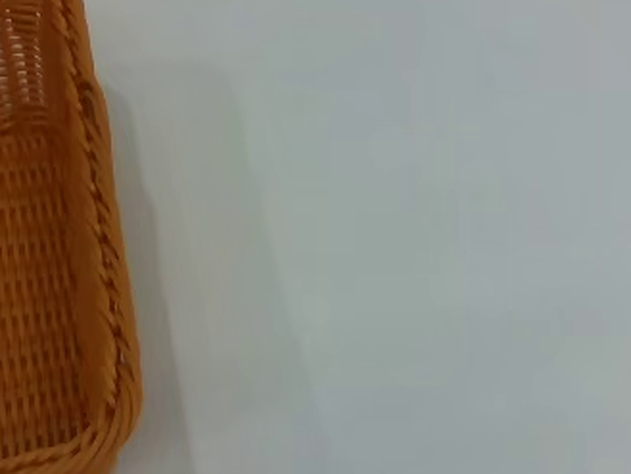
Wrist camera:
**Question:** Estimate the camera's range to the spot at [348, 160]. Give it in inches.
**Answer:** Roughly 24 inches.

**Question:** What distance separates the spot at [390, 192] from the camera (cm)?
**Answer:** The camera is 60 centimeters from the spot at [390, 192].

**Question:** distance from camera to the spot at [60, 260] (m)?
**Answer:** Roughly 0.58 meters from the viewpoint.

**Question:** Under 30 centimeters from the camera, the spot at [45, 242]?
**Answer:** No

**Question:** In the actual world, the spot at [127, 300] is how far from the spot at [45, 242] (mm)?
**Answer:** I get 123 millimeters.

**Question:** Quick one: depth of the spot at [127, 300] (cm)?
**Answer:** I'd say 49 centimeters.

